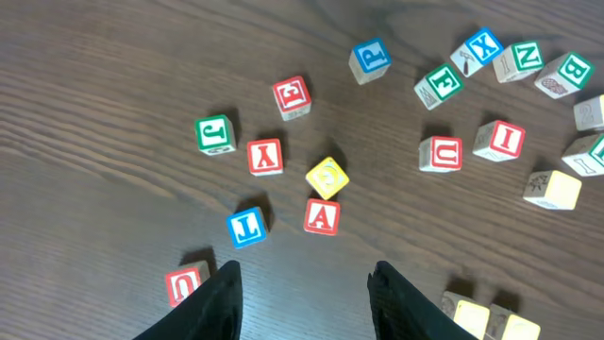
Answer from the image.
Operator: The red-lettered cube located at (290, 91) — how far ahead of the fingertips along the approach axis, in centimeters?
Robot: 22.6 centimeters.
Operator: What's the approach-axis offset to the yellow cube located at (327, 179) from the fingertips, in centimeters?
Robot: 18.2 centimeters.
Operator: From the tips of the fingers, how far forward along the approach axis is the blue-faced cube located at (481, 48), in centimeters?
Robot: 25.5 centimeters.
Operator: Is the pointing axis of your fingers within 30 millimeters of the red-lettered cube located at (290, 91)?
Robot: Yes.
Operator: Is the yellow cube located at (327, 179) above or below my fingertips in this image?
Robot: Above.
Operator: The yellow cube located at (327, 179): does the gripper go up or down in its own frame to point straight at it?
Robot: Down.
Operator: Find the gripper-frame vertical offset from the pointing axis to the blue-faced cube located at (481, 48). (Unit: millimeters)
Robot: 48 millimeters up.
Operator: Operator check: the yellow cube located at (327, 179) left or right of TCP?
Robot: Right.
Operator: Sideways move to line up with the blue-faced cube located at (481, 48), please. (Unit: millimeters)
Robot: 177 millimeters right.
